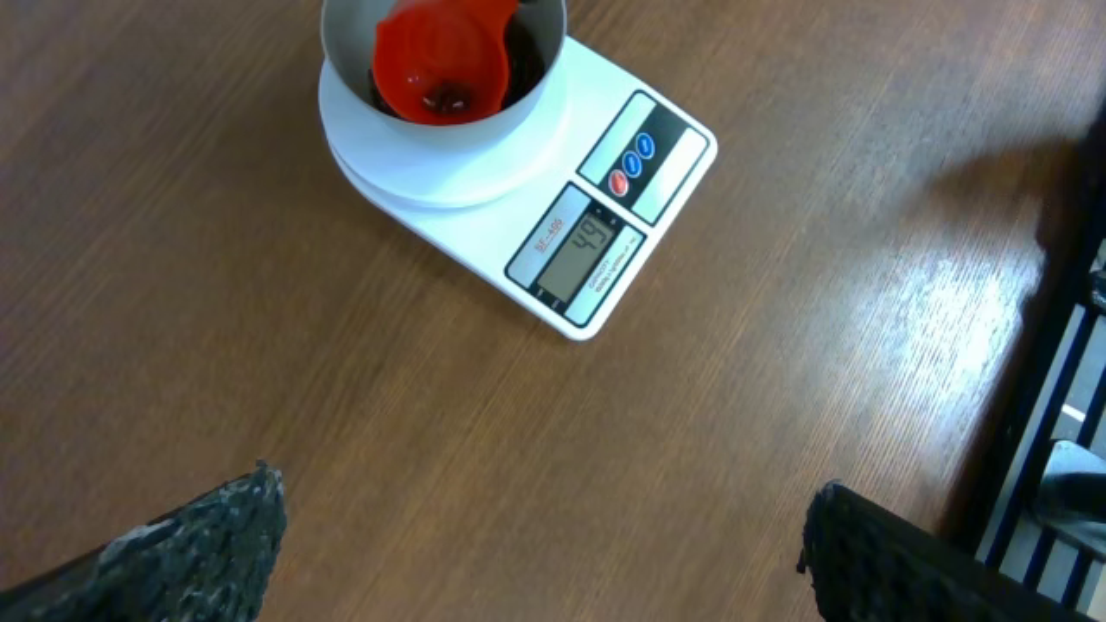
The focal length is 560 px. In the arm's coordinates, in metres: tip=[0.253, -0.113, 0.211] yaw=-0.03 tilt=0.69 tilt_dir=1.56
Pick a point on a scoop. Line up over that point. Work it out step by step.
Scoop: pixel (439, 59)
Going straight down, the gripper lands at: (557, 464)
Gap right in the image: about -0.053 m
Gap up in the image: about 0.176 m
Image right, in the arm's axes = (cos(yaw), sin(yaw)) = (cos(-0.03), sin(-0.03)) = (1.000, -0.030)
Image up, in the arm's axes = (-sin(yaw), cos(yaw)) = (0.030, 1.000)
Move = gap right * image right + gap up * image up = -0.053 * (1.000, -0.030) + 0.176 * (0.030, 1.000) = (-0.048, 0.178) m
Goal = tip + move = (0.253, -0.113) + (-0.048, 0.178) = (0.205, 0.065) m
Distance to move = sqrt((-0.048)^2 + 0.178^2) = 0.184 m
Already lined up (within 0.02 m)? 0.184 >= 0.02, so no
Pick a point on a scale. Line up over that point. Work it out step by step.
Scale: pixel (546, 204)
Going straight down, the gripper lands at: (557, 464)
Gap right in the image: about -0.007 m
Gap up in the image: about 0.144 m
Image right, in the arm's axes = (cos(yaw), sin(yaw)) = (cos(-0.03), sin(-0.03)) = (1.000, -0.030)
Image up, in the arm's axes = (-sin(yaw), cos(yaw)) = (0.030, 1.000)
Move = gap right * image right + gap up * image up = -0.007 * (1.000, -0.030) + 0.144 * (0.030, 1.000) = (-0.003, 0.144) m
Goal = tip + move = (0.253, -0.113) + (-0.003, 0.144) = (0.250, 0.031) m
Distance to move = sqrt((-0.003)^2 + 0.144^2) = 0.144 m
Already lined up (within 0.02 m)? 0.144 >= 0.02, so no
